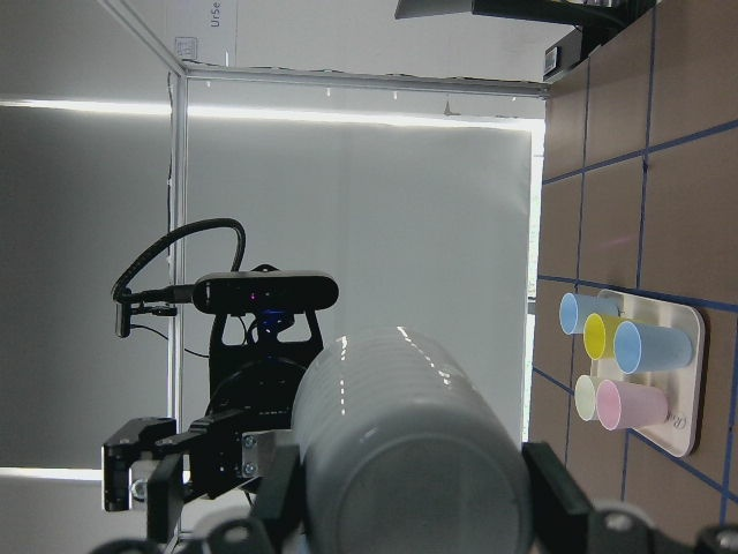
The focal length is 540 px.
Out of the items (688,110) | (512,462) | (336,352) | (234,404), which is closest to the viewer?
(512,462)

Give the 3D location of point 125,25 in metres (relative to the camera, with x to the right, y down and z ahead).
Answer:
(-0.459, -0.468, 0.995)

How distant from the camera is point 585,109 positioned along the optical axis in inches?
44.97

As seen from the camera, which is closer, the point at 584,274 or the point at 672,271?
the point at 672,271

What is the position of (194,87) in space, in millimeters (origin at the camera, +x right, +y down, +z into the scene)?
(-465, -499, 1408)

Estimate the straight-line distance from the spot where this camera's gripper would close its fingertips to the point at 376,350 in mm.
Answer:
39

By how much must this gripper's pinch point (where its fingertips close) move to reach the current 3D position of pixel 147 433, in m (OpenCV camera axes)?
(-0.118, 0.017, 0.095)

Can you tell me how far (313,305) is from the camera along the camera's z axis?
327 millimetres

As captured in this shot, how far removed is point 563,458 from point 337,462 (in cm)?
119.8

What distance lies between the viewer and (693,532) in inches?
29.48

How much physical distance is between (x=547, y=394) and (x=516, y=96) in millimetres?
750

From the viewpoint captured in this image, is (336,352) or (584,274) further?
(584,274)

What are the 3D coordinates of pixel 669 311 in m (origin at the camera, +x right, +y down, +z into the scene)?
(0.456, 0.052, 0.820)

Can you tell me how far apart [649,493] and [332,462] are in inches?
35.81

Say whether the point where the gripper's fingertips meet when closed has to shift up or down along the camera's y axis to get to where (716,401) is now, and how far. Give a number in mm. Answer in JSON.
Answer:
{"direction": "down", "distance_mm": 108}

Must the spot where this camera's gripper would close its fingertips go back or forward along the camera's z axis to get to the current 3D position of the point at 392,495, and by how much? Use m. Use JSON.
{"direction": "back", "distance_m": 0.030}

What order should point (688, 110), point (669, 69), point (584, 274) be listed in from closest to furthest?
point (688, 110) → point (669, 69) → point (584, 274)

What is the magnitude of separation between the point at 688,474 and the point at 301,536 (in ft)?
2.680

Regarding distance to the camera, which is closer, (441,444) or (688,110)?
(441,444)

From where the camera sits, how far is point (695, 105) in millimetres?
775

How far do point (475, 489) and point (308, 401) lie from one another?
2.64 inches

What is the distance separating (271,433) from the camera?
0.258m

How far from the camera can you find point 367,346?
0.183 m

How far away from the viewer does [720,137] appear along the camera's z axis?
72.2 centimetres

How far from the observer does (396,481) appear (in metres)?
0.130

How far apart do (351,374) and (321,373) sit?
2.2 centimetres

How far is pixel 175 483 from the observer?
0.200m
